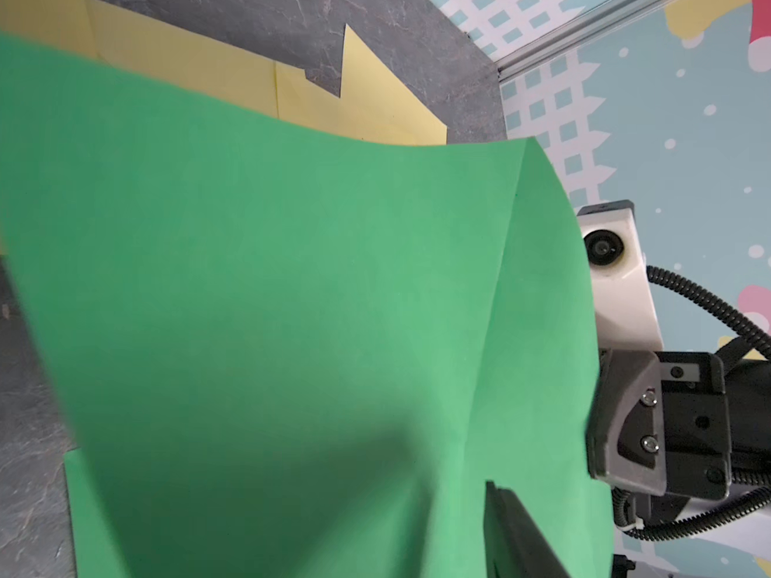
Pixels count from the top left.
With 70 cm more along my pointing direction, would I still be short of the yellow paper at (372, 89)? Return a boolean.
False
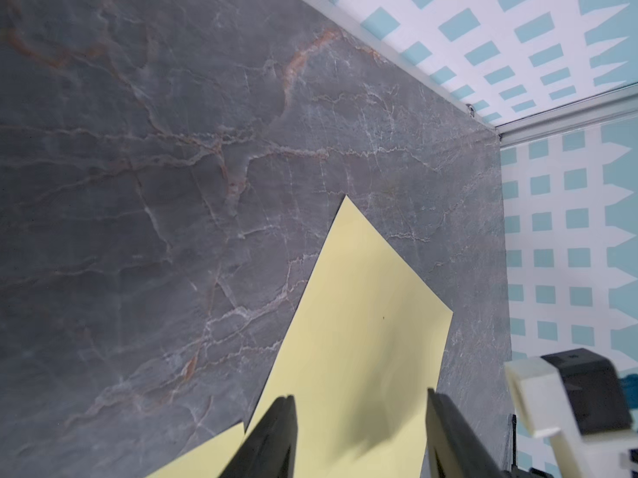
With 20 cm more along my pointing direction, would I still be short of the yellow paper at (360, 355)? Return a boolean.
False
